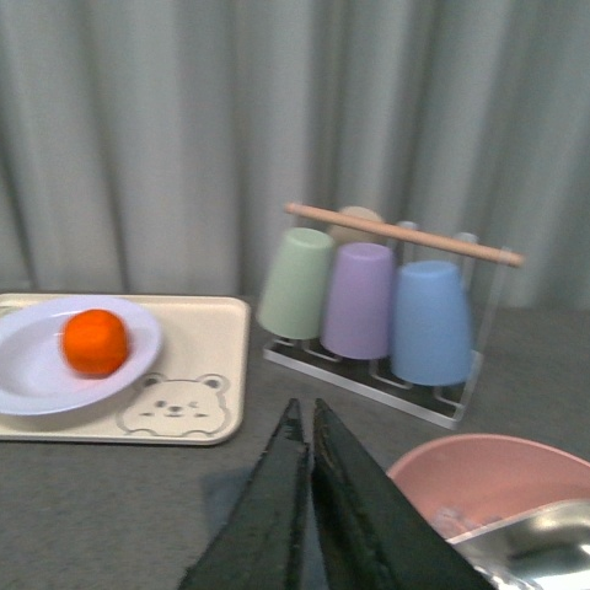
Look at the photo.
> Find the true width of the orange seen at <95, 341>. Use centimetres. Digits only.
7.0
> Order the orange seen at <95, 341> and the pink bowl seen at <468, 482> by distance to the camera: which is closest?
pink bowl
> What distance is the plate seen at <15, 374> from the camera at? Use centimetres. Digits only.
57.6
